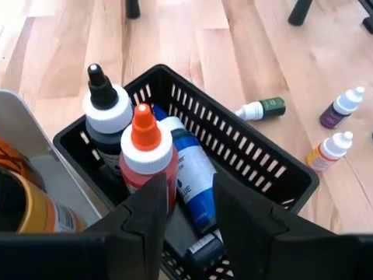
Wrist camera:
Estimate the distance between the fingertips and the grey tray at pixel (20, 132). Reply in plain English.
Roughly 15.6 cm.
